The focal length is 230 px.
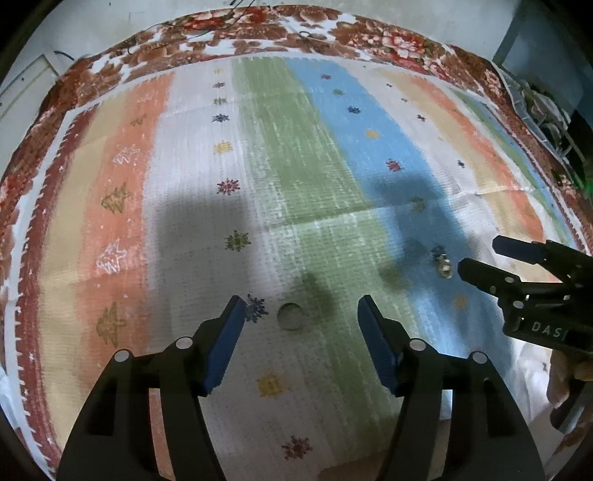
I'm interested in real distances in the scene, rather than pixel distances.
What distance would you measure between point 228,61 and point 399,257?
18.67 inches

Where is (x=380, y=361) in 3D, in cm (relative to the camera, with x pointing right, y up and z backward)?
(3.3, -4.8, -8.0)

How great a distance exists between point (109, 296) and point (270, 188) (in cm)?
18.4

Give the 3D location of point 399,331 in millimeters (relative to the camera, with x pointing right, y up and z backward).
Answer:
(41, -37, -85)

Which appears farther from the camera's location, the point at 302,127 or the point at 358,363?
the point at 302,127

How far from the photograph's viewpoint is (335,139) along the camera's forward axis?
0.837 ft

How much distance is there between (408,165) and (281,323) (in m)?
0.24

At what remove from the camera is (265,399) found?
13.3cm

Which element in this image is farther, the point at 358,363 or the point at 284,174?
the point at 284,174

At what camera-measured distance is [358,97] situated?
0.31m

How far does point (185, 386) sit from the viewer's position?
5.3 cm

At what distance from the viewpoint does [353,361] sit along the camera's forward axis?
0.15 meters

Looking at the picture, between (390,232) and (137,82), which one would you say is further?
(137,82)

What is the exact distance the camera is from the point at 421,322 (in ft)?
0.57

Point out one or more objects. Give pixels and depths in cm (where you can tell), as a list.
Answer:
- brown floral blanket (297, 26)
- pale ring (289, 316)
- striped cloth (297, 148): 24.0 cm

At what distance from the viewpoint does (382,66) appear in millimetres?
426

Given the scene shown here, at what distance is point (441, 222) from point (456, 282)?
7.1 cm

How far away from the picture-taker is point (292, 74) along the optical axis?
32.3 cm
